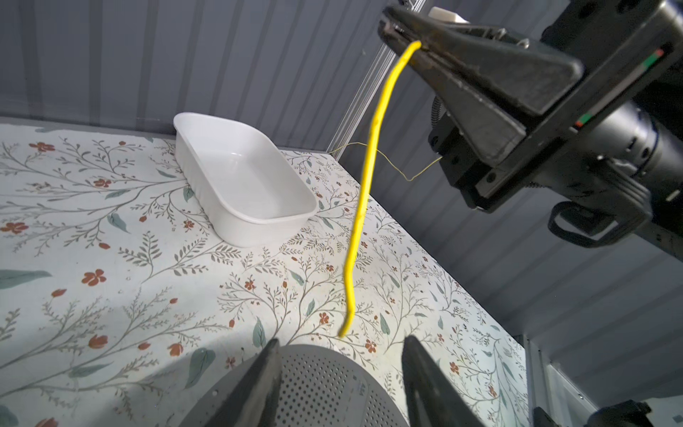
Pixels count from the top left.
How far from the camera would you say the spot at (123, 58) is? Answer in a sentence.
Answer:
I'd estimate 35.2 cm.
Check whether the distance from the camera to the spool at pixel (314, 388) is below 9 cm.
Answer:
no
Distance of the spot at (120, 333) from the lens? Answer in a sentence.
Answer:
The camera is 20.6 cm from the spot at (120, 333).
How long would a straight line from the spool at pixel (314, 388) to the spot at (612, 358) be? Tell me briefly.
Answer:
roughly 69.5 cm
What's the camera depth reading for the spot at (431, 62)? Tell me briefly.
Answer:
Roughly 10.5 cm.
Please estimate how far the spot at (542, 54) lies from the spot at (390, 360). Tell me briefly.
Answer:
Roughly 34.6 cm in a straight line.
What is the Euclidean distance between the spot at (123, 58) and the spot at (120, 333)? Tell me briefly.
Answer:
Just about 36.7 cm.
